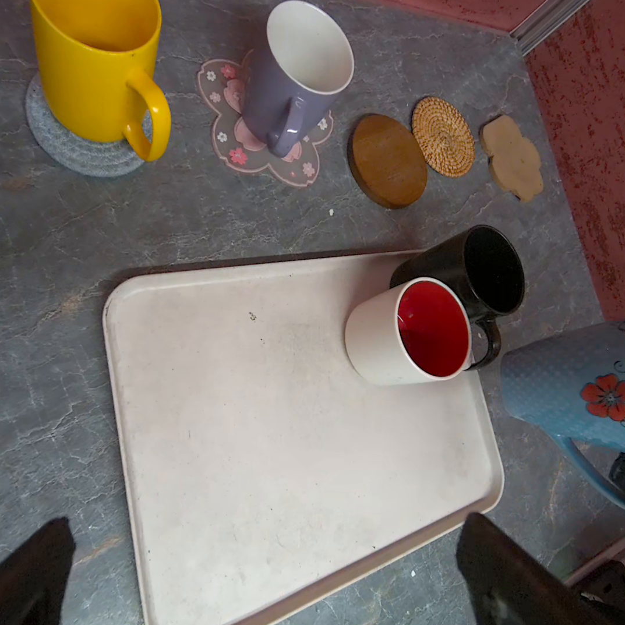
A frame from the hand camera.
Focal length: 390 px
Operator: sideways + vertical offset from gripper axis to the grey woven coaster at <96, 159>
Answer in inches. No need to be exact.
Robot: Left 6 in; up 2 in
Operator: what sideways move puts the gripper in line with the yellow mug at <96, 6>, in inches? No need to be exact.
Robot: Left 5 in
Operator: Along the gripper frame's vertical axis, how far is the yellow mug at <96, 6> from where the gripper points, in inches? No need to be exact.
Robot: Up 6 in
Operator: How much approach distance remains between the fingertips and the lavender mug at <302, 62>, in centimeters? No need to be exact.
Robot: 40 cm
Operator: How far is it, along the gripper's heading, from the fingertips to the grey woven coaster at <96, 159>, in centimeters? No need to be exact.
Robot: 29 cm
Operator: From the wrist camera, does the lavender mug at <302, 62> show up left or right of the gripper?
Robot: Right
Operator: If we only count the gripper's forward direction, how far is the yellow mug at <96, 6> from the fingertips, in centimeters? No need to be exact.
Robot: 30 cm
